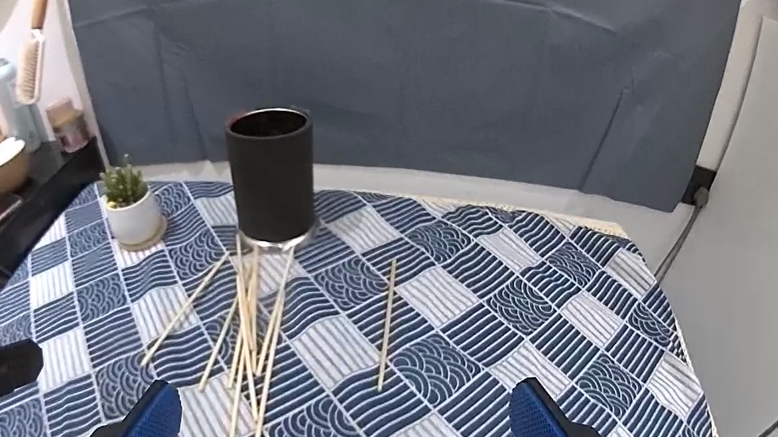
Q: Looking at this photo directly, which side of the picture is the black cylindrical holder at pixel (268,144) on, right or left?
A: left
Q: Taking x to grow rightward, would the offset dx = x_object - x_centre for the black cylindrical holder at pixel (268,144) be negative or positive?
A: negative
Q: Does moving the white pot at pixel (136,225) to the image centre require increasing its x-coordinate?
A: yes
